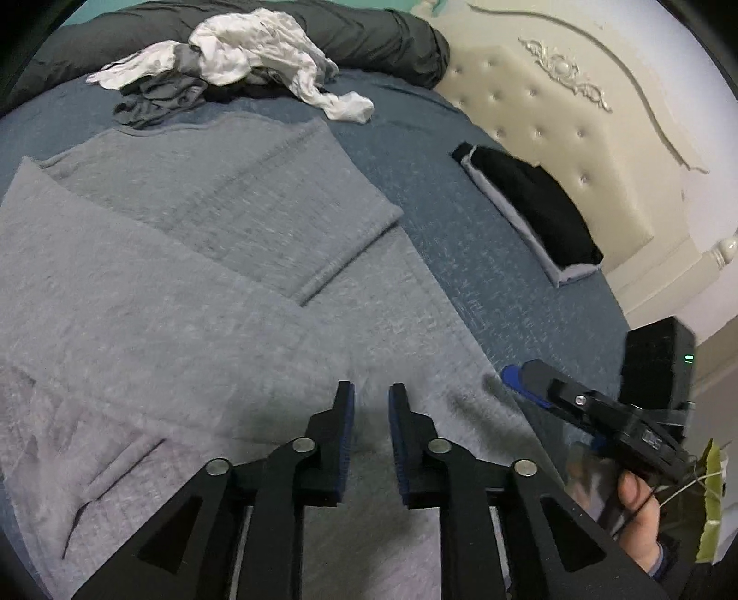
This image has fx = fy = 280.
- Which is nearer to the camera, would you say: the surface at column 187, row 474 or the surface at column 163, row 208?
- The surface at column 187, row 474.
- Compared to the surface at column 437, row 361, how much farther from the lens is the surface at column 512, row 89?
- 345 mm.
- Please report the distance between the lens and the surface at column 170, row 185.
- 210 mm.
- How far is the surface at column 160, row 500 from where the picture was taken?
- 110 mm.
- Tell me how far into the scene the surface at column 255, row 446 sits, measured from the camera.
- 158 mm.
